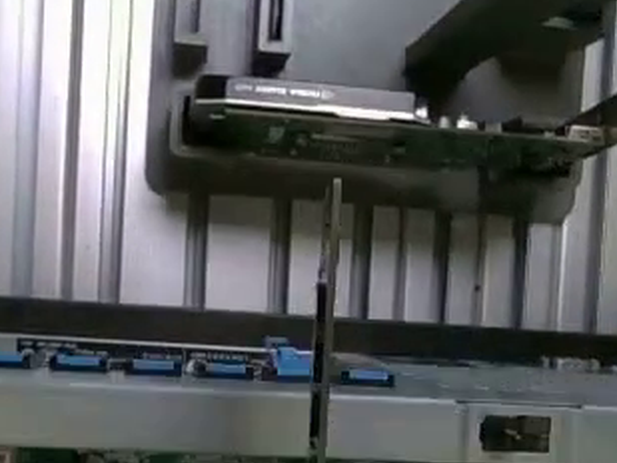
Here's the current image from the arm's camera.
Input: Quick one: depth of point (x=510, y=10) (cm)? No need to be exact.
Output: Roughly 29 centimeters.
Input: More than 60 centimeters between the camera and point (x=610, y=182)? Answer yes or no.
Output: No
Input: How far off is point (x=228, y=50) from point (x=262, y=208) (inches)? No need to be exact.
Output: About 3 inches apart.
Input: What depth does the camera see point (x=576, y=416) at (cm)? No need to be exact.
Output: That's 21 centimeters.
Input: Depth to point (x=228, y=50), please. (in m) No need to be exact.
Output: Point (x=228, y=50) sits about 0.37 meters away.
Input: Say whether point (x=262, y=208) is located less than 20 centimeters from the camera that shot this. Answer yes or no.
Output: No
